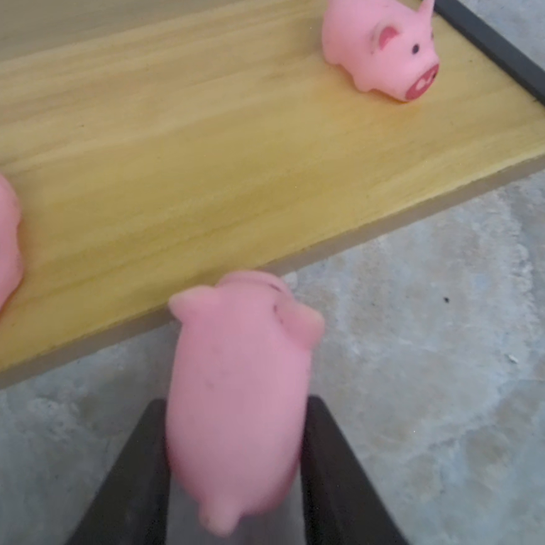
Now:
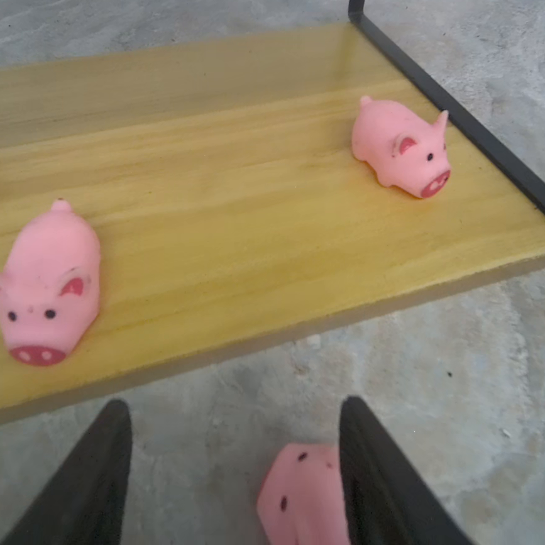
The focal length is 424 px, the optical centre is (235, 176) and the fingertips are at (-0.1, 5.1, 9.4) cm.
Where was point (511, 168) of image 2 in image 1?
[506, 58]
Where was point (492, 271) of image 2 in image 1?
[489, 178]
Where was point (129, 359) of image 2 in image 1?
[64, 330]
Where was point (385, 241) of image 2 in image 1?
[367, 155]
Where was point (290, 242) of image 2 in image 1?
[255, 168]
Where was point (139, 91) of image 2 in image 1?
[63, 6]
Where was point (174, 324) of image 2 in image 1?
[118, 280]
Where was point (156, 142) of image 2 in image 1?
[87, 65]
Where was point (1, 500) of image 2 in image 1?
out of view
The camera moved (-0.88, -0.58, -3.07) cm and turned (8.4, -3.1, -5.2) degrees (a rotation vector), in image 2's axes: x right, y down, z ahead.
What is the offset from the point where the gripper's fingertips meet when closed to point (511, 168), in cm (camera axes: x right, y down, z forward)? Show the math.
In image 1: (506, 58)
Lens distortion: small
Corrected for the turn = (506, 58) rotated by (-8.4, 3.1, 5.2) degrees = (539, 146)
Parallax in x = 539 - 511 = 28 px
Pixels from centre = 539 - 235 = 304 px
Depth = (focal length * move right - pixels from centre * move ahead) / parallax = (424 * (-0.88) - 304 * (-3.07)) / 28 = (-373.12 - (-933.28)) / 28 = 560.16 / 28 = 20.0 cm
Right of the camera = (x - centre x) * depth / focal length = (511 - 235) * 20.0 / 424 = 13.0 cm
Down from the camera = (y - centre y) * depth / focal length = (168 - 176) * 20.0 / 424 = -0.4 cm
Offset = (right, down, depth) - fingertips = (13.0, -0.4, 20.0) - (-0.1, 5.1, 9.4) = (13.1, -5.5, 10.6) cm
Between the fingers? no
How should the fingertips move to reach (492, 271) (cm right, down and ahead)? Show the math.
In image 1: (489, 178)
Lens distortion: small
Corrected for the turn = (489, 178) rotated by (-8.4, 3.1, 5.2) degrees = (521, 267)
Parallax in x = 521 - 492 = 29 px
Pixels from centre = 521 - 235 = 286 px
Depth = (focal length * move right - pixels from centre * move ahead) / parallax = (424 * (-0.88) - 286 * (-3.07)) / 29 = (-373.12 - (-878.02)) / 29 = 504.9 / 29 = 17.4 cm
Right of the camera ≈ 10.6 cm
Down from the camera ≈ 3.7 cm
Offset = (right, down, depth) - fingertips = (10.6, 3.7, 17.4) - (-0.1, 5.1, 9.4) = (10.7, -1.4, 8.0) cm
Between the fingers? no
